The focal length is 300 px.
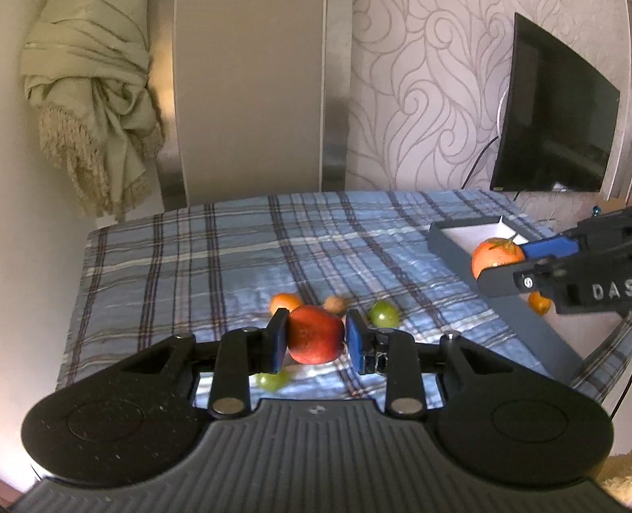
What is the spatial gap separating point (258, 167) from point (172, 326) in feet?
1.282

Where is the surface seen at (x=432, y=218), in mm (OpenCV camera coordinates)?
(221, -72, 543)

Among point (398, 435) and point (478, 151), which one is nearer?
point (398, 435)

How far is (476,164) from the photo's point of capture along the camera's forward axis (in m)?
0.790

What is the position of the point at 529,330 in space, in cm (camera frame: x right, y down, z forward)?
(23.4, 8.3, 26.4)

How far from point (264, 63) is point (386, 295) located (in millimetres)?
465

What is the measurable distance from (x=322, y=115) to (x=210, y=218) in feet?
1.008

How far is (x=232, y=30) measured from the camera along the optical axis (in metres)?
0.425

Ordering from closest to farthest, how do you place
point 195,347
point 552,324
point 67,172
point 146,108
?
point 195,347, point 552,324, point 67,172, point 146,108

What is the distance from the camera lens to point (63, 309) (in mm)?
342

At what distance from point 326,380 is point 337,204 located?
33.9 centimetres

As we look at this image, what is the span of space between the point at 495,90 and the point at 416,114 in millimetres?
302

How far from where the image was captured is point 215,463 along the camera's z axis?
0.144ft

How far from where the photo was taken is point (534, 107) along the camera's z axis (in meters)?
0.626

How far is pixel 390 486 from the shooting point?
38 mm

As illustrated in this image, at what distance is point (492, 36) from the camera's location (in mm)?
568

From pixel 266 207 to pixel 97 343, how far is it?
0.333 m

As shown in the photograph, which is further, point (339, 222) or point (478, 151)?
point (478, 151)

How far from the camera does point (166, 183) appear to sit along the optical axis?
1.777 ft

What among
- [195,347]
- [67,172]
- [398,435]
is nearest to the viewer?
[398,435]

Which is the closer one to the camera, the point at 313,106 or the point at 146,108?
the point at 146,108

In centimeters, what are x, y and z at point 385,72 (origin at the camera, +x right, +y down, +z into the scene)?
(15.9, -42.0, 58.6)

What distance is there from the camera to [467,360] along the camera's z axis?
0.076 meters
